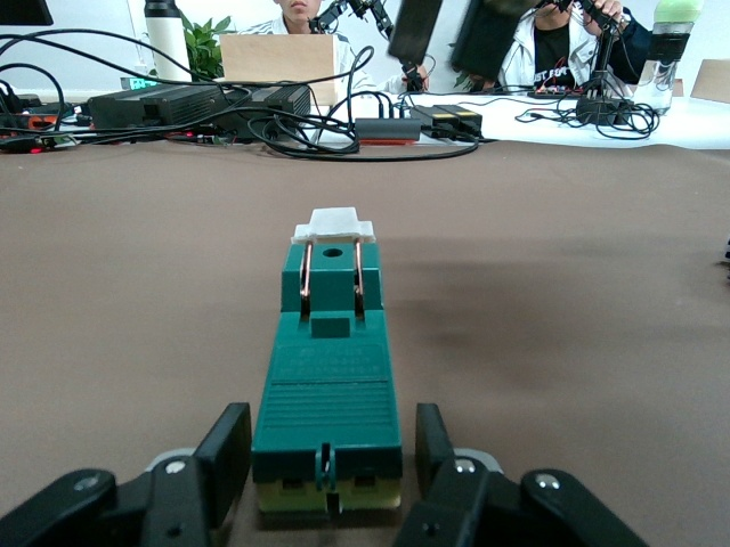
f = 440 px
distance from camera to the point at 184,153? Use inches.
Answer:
about 21.9 in
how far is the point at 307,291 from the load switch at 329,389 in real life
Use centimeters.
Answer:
about 4.9 cm
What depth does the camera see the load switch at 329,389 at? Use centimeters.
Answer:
about 14.5 cm
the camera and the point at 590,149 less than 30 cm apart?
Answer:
no
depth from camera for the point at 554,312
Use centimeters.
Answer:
about 23.8 cm
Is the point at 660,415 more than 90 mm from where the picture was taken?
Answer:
yes
